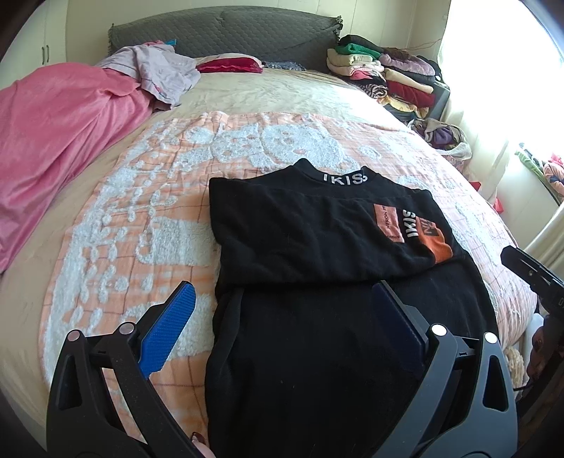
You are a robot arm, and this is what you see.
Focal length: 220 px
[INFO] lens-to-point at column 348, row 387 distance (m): 0.148
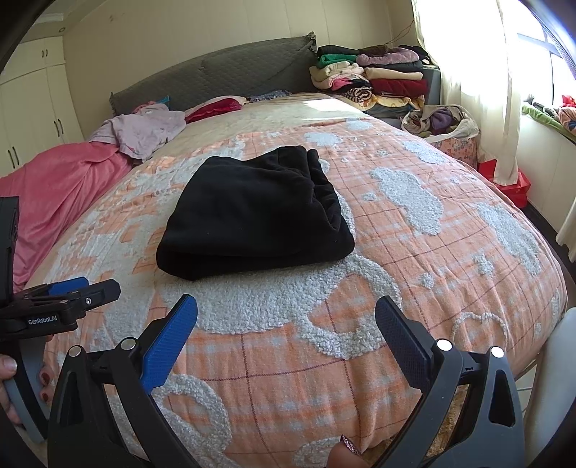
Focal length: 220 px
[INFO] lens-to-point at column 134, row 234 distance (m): 0.329
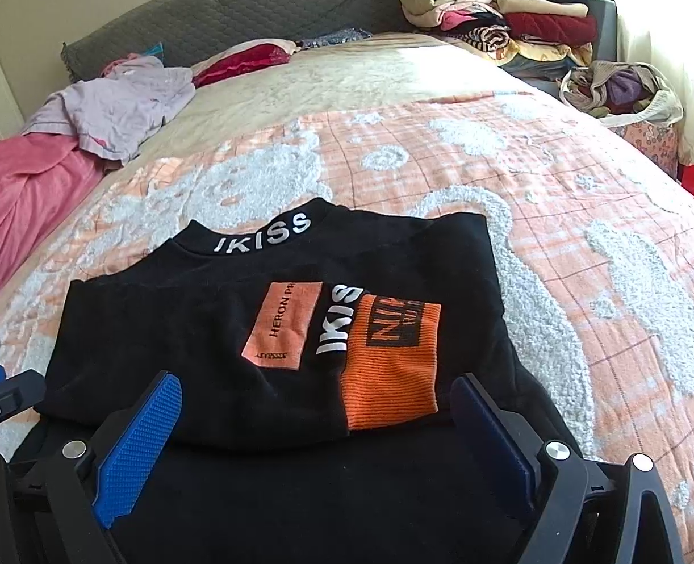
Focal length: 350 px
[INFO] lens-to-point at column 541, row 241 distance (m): 0.265
